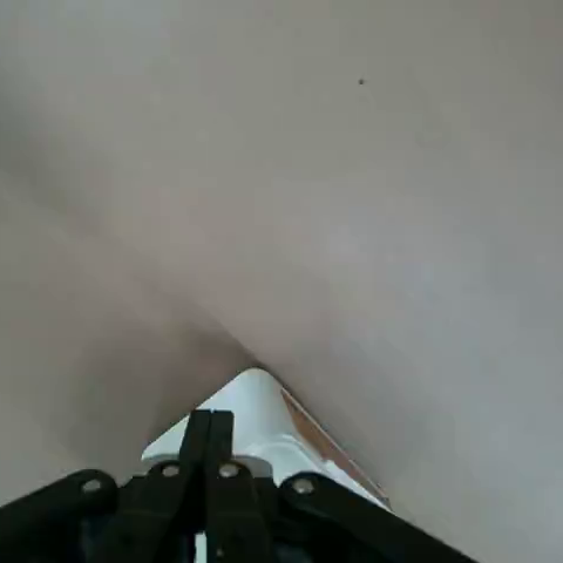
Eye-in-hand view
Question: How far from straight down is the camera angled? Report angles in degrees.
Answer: 20

